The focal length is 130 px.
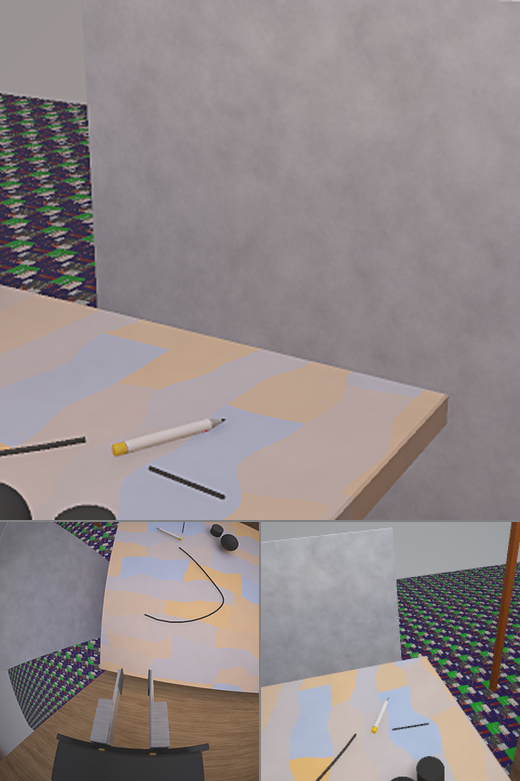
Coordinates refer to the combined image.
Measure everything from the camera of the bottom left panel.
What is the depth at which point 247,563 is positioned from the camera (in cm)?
20.6

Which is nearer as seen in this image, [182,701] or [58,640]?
[182,701]

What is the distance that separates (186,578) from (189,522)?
0.225m

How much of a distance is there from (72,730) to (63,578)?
2.167 ft

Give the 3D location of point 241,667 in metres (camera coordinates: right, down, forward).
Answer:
(0.351, 0.052, 0.293)

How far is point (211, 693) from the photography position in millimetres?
378

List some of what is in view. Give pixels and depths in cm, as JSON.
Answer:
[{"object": "cap", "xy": [216, 531], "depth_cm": 19.3}, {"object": "ball", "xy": [229, 542], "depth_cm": 18.0}, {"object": "pen", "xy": [170, 534], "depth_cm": 26.0}]

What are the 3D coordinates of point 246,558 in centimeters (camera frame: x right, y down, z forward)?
(35.4, -29.9, 20.2)

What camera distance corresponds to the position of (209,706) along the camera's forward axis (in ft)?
1.006

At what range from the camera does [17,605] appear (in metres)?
0.351

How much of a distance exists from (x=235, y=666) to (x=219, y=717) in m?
0.168

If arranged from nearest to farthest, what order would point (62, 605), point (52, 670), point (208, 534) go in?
point (208, 534) < point (62, 605) < point (52, 670)

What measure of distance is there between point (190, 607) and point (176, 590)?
63 millimetres

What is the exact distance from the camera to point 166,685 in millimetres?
437

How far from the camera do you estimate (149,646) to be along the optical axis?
0.374 metres

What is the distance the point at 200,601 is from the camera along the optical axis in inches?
11.70

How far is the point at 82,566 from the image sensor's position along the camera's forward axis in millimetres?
635

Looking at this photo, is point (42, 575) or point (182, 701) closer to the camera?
point (182, 701)
